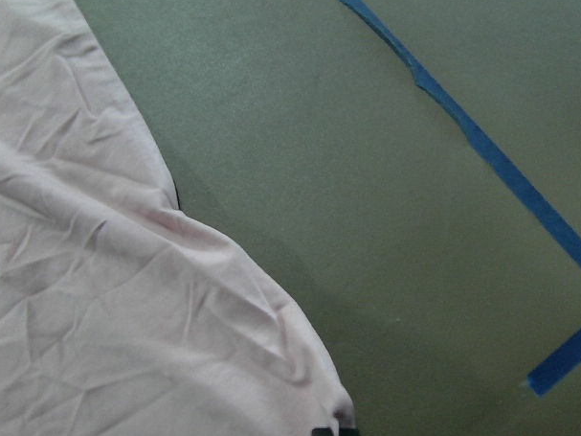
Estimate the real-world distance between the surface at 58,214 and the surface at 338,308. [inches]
~5.5 inches

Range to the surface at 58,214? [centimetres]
21.3 centimetres.

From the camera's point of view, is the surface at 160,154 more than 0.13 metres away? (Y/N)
Y

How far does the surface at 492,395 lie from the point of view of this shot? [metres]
I'd say 0.185 metres.

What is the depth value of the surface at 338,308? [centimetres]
Around 19.7 centimetres.

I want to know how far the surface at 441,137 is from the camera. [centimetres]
Approximately 21.6 centimetres.

